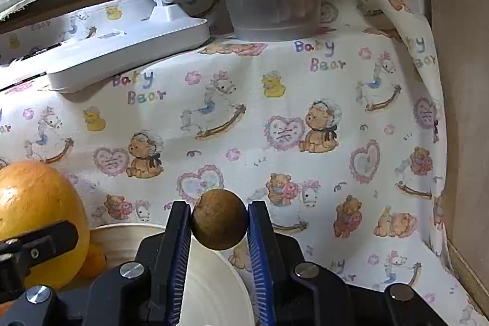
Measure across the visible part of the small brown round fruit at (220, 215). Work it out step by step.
Actual size ~ 2.4 cm
Opposite edges: (220, 188), (220, 250)
Size in pixels = 250 - 188 = 62 px
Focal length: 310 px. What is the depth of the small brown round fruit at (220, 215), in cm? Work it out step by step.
Depth = focal length * actual size / size in pixels = 310 * 2.4 / 62 = 12.0 cm
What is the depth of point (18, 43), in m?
0.300
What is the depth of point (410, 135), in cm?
22.5
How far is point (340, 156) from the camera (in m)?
0.216
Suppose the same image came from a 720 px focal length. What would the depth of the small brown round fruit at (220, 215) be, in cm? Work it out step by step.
Depth = focal length * actual size / size in pixels = 720 * 2.4 / 62 = 27.9 cm
